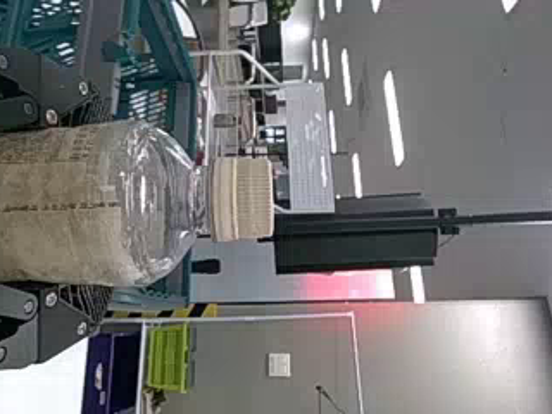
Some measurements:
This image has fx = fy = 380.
**depth of the point at (544, 294)
Give it in feet. Round it. Tell me briefly.**
I'd estimate 7 feet.

**Under 6 feet from the camera, the point at (478, 109)? True or false?**
False

**the point at (535, 321) further from lens than the point at (111, 326)
True or false?**
True

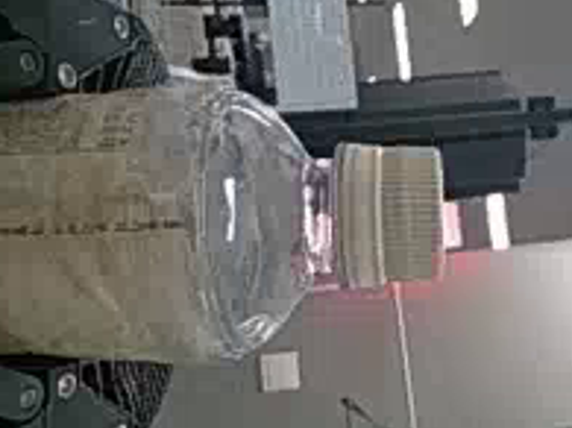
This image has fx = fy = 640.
**depth of the point at (327, 394)
Give it in feet. Round it. Tell me briefly.**
I'd estimate 7 feet.

**Under 5.6 feet from the camera, the point at (547, 4)? True or false?**
False

**the point at (488, 127) further from lens than the point at (68, 92)
True or false?**
True

